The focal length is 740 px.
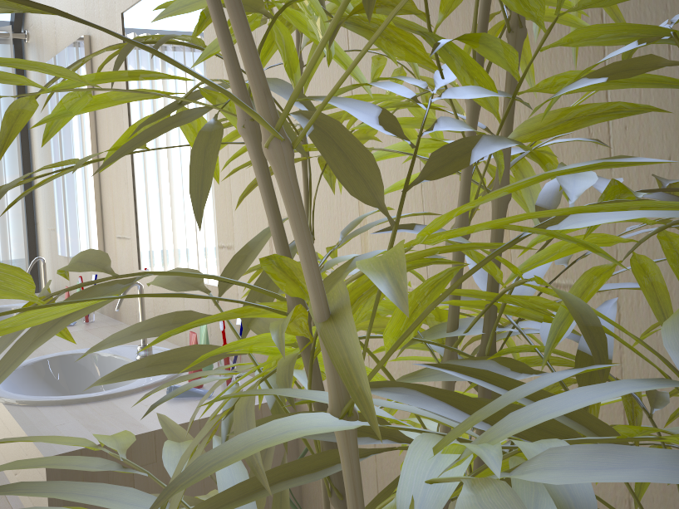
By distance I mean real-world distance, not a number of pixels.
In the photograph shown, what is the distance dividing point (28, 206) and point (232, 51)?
3719 mm

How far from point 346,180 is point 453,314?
208mm

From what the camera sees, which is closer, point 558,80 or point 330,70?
point 558,80

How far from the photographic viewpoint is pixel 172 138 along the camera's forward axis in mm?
2131

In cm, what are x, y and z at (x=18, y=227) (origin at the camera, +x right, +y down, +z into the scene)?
(-160, -14, 364)

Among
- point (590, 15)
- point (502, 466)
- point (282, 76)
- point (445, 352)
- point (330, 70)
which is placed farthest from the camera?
point (282, 76)

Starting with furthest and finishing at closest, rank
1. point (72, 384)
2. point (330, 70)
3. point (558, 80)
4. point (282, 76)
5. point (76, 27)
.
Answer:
point (76, 27)
point (72, 384)
point (282, 76)
point (330, 70)
point (558, 80)

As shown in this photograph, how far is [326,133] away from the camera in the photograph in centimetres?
32

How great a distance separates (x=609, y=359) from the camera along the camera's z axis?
412 mm

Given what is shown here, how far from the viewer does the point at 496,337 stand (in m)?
0.49

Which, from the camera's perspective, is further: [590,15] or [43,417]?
[43,417]

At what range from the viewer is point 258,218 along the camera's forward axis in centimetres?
173

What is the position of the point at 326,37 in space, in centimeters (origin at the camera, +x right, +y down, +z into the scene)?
(0, -7, 25)

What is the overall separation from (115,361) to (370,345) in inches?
39.7

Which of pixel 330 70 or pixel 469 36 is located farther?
pixel 330 70

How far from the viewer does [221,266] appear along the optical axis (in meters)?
1.92

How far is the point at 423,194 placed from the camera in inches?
48.2

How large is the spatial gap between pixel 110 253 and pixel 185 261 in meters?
0.73

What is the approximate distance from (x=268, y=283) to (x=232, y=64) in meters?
0.16

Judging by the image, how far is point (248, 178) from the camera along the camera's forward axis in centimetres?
174

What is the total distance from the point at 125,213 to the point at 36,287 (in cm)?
152

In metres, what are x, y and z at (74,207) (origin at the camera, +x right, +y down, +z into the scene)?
(-1.10, -0.20, 3.02)

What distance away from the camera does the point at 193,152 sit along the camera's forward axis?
422 millimetres
